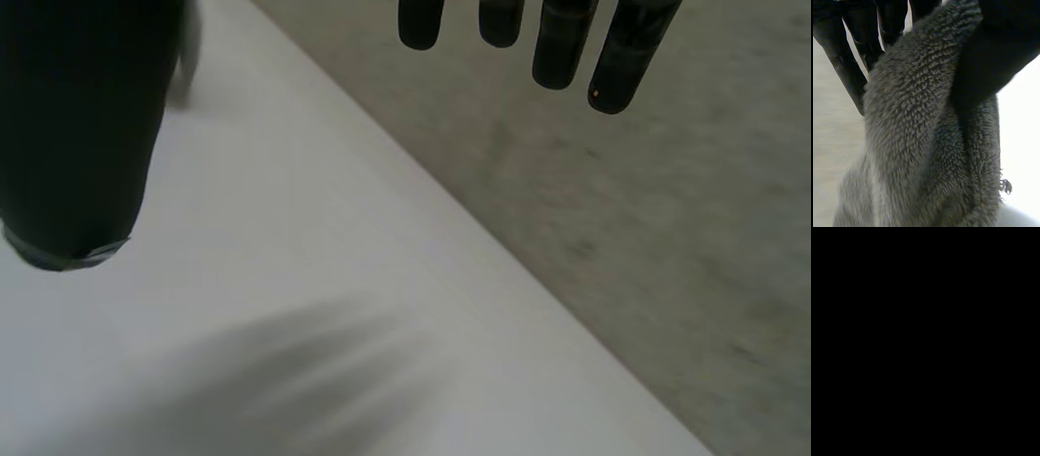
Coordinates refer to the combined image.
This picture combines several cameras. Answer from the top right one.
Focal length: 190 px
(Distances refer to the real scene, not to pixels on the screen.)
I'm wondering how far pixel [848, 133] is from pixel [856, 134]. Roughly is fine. 3 centimeters
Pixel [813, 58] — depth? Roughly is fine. 57 centimeters
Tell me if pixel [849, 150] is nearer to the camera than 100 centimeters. yes
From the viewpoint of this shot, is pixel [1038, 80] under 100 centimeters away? yes
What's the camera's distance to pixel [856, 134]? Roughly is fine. 61 centimeters
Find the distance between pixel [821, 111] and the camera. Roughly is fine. 58 centimeters
